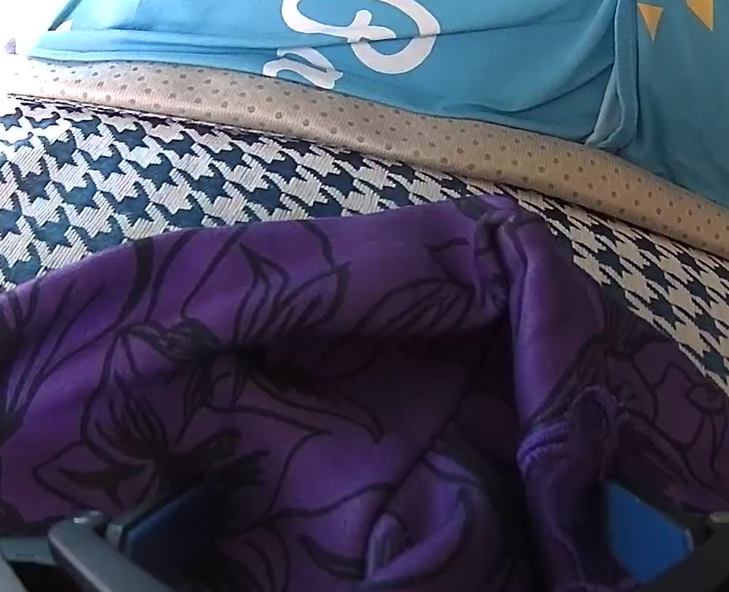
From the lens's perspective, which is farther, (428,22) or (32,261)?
(428,22)

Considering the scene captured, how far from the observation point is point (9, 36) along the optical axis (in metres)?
0.266

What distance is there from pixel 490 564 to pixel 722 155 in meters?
0.268

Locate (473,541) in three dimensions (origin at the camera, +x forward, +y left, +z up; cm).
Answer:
(11.3, -2.3, -5.1)

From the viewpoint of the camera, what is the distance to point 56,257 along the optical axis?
0.639ft

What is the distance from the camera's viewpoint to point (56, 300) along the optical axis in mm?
145

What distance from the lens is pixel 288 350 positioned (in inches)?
6.30

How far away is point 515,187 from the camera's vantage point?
273 mm

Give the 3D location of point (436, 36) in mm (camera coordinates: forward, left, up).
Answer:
(267, -33, 128)

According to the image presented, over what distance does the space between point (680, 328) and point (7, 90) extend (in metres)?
0.348

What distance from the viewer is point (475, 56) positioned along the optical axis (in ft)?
0.882

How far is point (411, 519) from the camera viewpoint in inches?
4.72

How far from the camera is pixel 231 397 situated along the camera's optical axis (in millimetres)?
154

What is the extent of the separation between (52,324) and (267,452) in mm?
69

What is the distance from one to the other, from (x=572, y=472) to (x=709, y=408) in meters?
0.085

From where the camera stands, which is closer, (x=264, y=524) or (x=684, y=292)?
(x=264, y=524)

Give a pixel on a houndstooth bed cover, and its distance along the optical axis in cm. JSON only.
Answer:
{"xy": [93, 181], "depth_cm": 22.4}

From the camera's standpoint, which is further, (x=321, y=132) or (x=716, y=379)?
(x=321, y=132)
